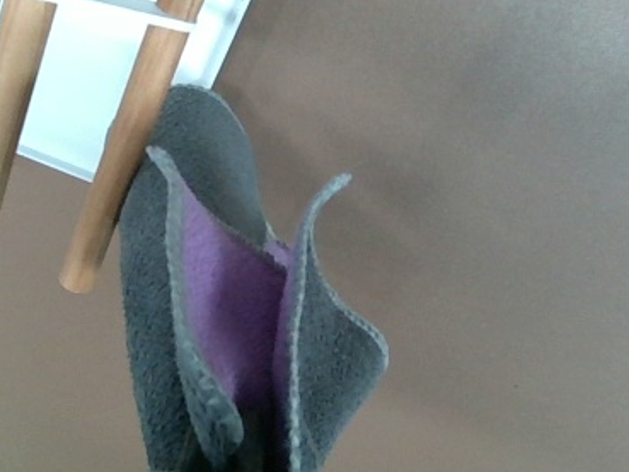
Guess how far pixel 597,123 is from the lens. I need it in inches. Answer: 14.4
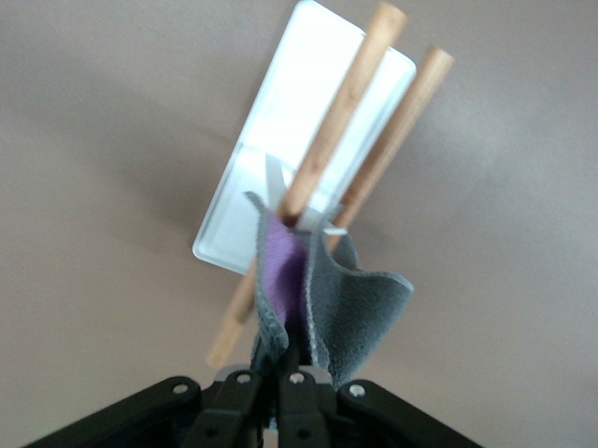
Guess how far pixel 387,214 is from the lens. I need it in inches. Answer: 14.2
